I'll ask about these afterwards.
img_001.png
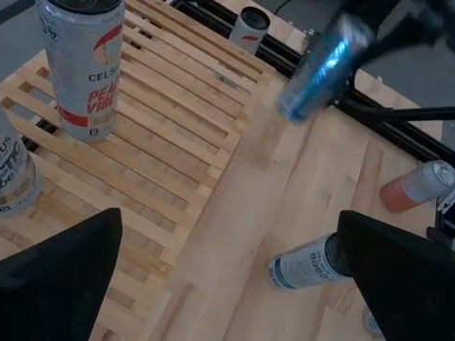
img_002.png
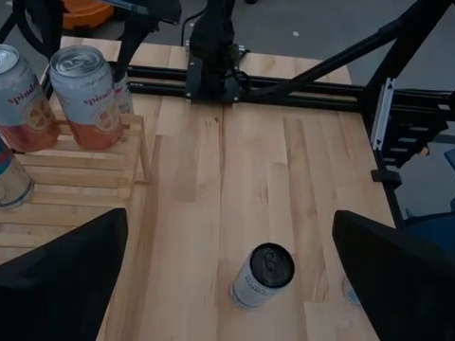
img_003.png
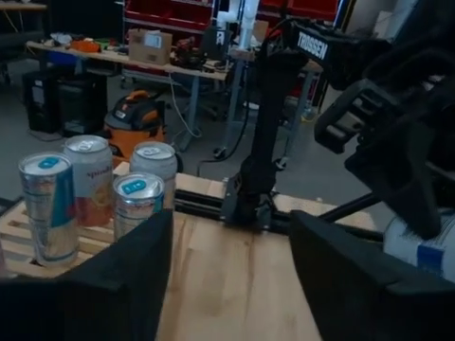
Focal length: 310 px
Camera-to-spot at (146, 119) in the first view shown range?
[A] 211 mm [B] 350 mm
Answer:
B
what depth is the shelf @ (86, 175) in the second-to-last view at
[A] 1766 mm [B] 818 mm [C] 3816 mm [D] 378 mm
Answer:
D
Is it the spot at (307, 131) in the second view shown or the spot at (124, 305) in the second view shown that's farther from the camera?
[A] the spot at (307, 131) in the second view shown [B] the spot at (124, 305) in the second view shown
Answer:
A
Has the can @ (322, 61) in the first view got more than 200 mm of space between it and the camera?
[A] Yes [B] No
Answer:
A
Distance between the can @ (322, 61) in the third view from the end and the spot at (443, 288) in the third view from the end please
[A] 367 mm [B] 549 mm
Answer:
A
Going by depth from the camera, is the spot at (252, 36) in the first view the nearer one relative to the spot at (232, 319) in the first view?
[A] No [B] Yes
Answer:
A
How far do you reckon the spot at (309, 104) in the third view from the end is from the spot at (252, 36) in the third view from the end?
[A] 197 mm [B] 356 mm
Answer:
A
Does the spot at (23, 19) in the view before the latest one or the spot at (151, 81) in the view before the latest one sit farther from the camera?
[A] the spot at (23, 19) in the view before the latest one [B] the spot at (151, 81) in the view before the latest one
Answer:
A
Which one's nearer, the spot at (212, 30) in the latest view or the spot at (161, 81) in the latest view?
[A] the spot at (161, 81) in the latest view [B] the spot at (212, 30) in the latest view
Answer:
B
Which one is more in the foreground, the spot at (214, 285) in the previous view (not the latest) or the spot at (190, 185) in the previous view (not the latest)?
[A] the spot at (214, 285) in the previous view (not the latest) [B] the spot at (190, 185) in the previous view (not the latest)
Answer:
A
